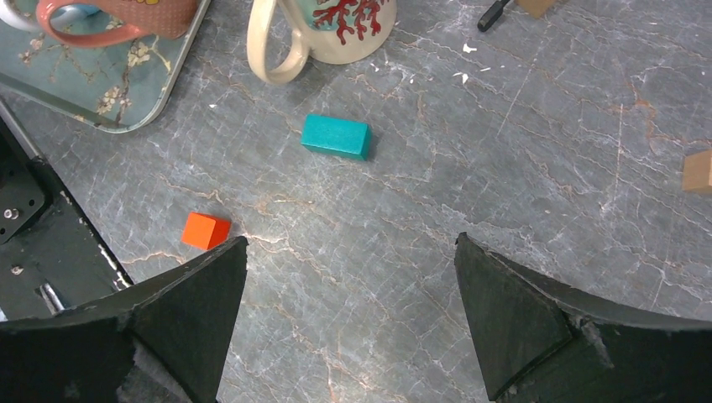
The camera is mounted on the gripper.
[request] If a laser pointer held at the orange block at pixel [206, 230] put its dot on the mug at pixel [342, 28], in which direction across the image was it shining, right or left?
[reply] right
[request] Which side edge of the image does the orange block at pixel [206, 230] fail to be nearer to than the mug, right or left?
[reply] right
